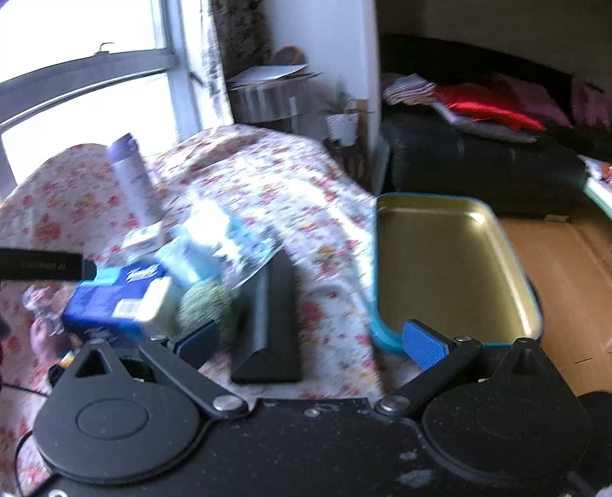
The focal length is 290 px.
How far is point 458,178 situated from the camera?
930mm

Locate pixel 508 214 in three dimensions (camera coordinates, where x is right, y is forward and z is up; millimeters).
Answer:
(862, 1034, 164)

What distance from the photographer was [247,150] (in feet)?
2.44

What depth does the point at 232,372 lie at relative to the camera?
223 mm

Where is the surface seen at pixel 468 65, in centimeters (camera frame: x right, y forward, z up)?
(121.6, 161.5, 144.6)

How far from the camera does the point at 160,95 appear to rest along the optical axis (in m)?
1.20

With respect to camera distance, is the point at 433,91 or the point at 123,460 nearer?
the point at 123,460

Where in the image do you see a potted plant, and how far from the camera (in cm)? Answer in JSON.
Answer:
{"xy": [344, 122], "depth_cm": 105.9}

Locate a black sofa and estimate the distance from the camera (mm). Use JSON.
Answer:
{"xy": [477, 168], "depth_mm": 890}

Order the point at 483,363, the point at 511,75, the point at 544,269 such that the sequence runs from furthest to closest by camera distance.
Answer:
the point at 511,75 → the point at 544,269 → the point at 483,363

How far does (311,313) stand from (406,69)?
2100mm

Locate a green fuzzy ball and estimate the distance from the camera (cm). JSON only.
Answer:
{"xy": [206, 306], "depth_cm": 22.9}

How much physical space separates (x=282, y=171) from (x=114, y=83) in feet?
2.87

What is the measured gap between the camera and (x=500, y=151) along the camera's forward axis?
2.761 ft

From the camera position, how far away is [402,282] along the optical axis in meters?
0.34

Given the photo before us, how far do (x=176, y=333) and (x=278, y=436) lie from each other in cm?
21.8

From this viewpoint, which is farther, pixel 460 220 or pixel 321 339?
pixel 460 220

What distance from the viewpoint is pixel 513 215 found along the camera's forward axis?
1034 millimetres

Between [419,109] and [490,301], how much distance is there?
1106 millimetres

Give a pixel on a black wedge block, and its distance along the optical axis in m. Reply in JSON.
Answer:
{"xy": [271, 317], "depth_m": 0.226}

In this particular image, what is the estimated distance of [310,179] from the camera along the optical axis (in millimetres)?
546
